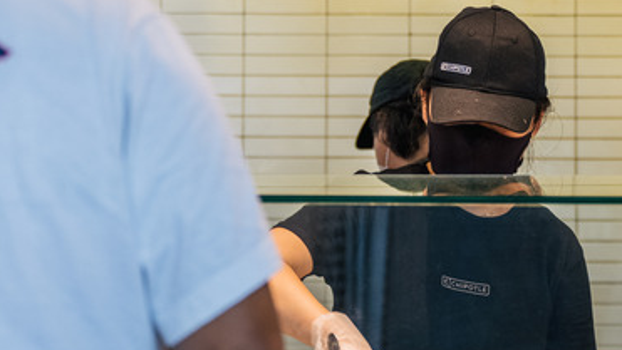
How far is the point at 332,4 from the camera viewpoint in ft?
15.0

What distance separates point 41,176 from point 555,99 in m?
3.80

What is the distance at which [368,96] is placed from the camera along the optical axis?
4575 millimetres

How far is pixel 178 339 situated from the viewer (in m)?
0.98

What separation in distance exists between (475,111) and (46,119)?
4.42ft

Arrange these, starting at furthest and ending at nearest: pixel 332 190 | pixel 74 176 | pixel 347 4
pixel 347 4 > pixel 332 190 > pixel 74 176

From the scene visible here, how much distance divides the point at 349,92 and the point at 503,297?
2.68 meters

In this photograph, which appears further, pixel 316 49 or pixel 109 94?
pixel 316 49

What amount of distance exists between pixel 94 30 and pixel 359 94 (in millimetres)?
3633

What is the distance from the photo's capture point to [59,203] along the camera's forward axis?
3.13ft

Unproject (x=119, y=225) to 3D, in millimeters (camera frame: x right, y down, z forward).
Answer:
(-132, 35, 968)

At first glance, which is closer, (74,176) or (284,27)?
(74,176)

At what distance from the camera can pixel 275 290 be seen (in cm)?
194

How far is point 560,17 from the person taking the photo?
4.56 metres

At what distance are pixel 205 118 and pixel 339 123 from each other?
11.8ft

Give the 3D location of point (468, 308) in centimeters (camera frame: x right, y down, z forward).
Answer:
(22, 19, 195)

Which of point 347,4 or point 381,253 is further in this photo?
point 347,4

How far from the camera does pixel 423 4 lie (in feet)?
14.9

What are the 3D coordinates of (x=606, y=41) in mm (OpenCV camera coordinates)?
(964, -439, 4590)

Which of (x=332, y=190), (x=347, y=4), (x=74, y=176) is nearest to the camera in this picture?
(x=74, y=176)

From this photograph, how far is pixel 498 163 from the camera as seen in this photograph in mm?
2294

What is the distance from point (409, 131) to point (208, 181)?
2.64 meters

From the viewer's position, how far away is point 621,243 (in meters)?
1.89
